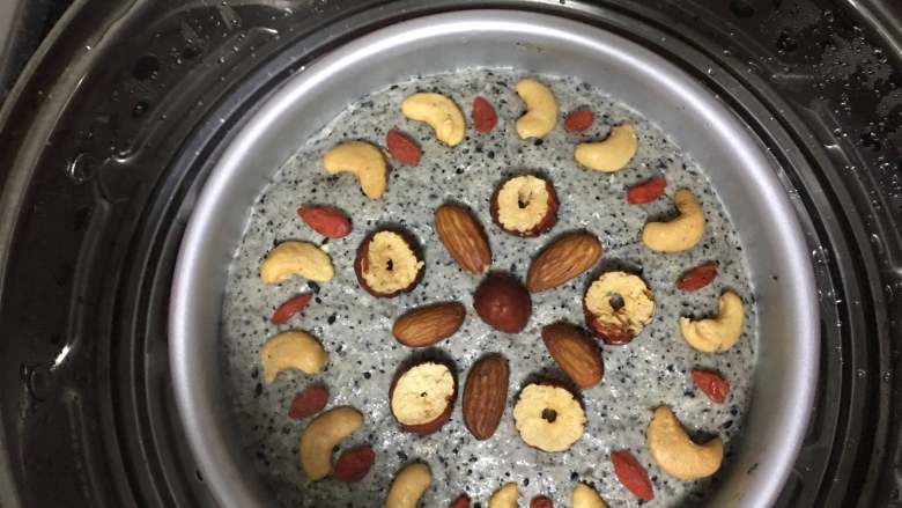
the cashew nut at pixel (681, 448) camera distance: 10.7 inches
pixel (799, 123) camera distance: 11.7 inches
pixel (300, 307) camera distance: 11.3 inches
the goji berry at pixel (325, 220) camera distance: 11.4 inches
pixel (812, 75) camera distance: 11.7 inches
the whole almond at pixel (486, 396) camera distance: 10.9 inches
